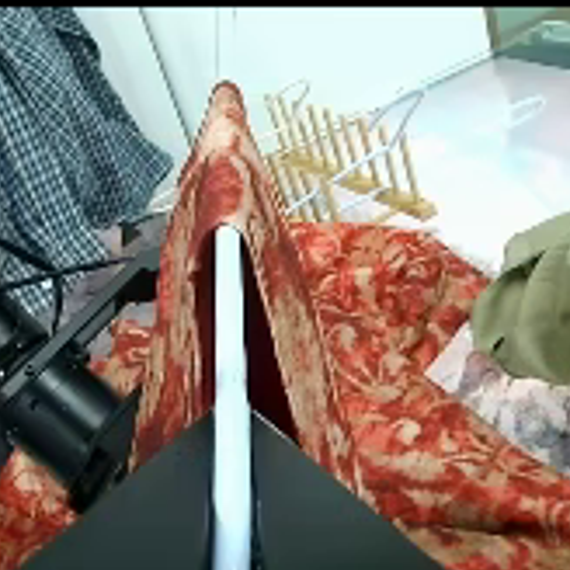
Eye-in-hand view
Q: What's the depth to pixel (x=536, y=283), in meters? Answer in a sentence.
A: That's 0.684 m.
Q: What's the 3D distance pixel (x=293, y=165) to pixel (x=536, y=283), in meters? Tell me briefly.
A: Looks like 0.552 m.
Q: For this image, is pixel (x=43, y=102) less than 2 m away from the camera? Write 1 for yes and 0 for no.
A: 1
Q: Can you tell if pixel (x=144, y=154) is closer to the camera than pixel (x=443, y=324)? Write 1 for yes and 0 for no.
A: 0
